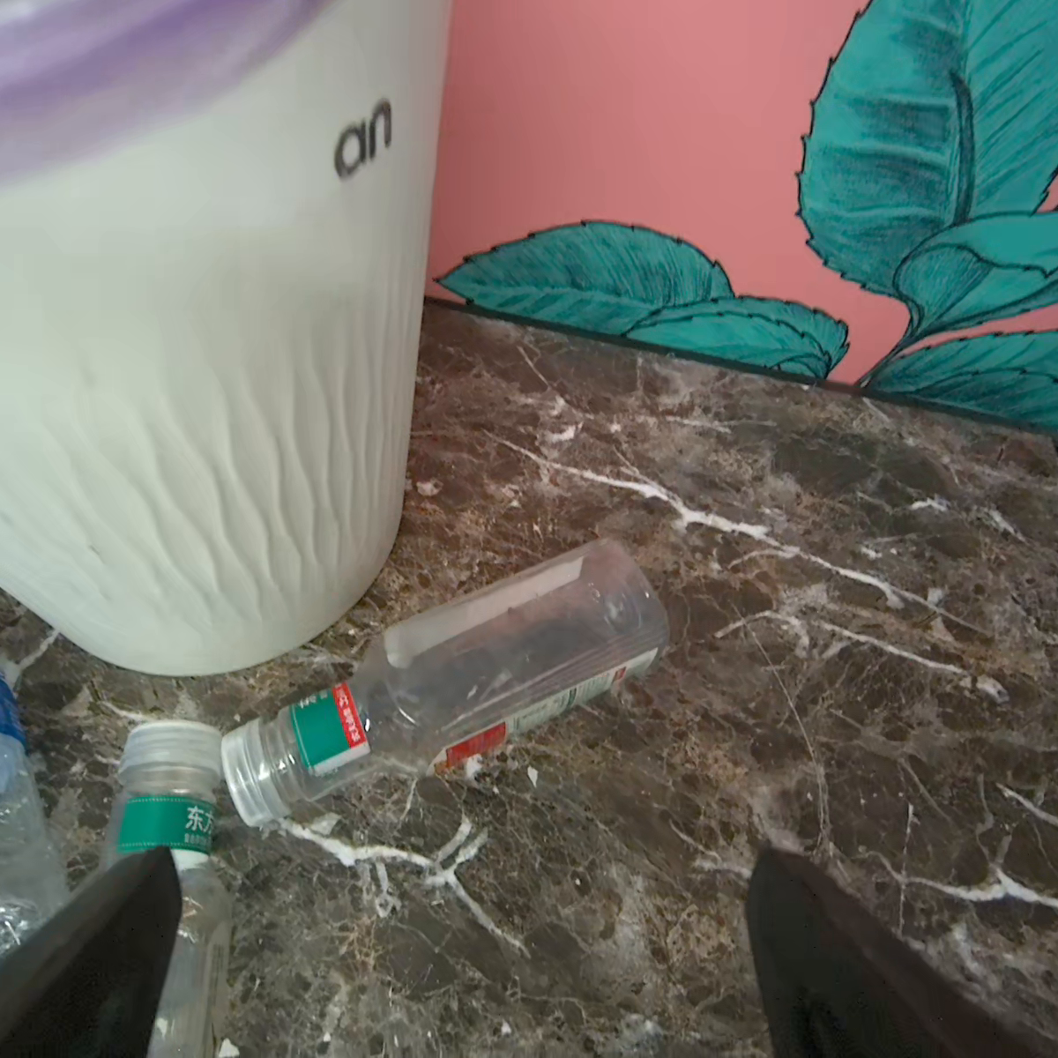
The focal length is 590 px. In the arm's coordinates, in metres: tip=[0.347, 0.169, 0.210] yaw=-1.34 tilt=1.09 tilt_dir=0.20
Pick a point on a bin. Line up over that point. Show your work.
Bin: at (133, 385)
Spot straight below the gripper: (430, 959)
Offset right in the image: about -0.079 m
Offset up in the image: about 0.104 m
Image right, in the arm's axes = (cos(yaw), sin(yaw)) = (cos(-1.34), sin(-1.34)) = (0.229, -0.973)
Image up, in the arm's axes = (-sin(yaw), cos(yaw)) = (0.973, 0.229)
Move = offset right * image right + offset up * image up = -0.079 * (0.229, -0.973) + 0.104 * (0.973, 0.229) = (0.083, 0.101) m
New position = tip + move = (0.347, 0.169) + (0.083, 0.101) = (0.430, 0.270) m
Distance to move = sqrt(0.083^2 + 0.101^2) = 0.131 m
Lined up before the move (within 0.02 m)? 0.131 >= 0.02, so no
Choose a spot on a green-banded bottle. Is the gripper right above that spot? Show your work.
Green-banded bottle: at (169, 819)
Spot straight below the gripper: (430, 959)
Offset right in the image: about -0.104 m
Offset up in the image: about 0.042 m
Image right, in the arm's axes = (cos(yaw), sin(yaw)) = (cos(-1.34), sin(-1.34)) = (0.229, -0.973)
Image up, in the arm's axes = (-sin(yaw), cos(yaw)) = (0.973, 0.229)
Move = offset right * image right + offset up * image up = -0.104 * (0.229, -0.973) + 0.042 * (0.973, 0.229) = (0.017, 0.111) m
New position = tip + move = (0.347, 0.169) + (0.017, 0.111) = (0.364, 0.280) m
Distance to move = sqrt(0.017^2 + 0.111^2) = 0.112 m
Lined up (within 0.02 m)? 0.112 >= 0.02, so no
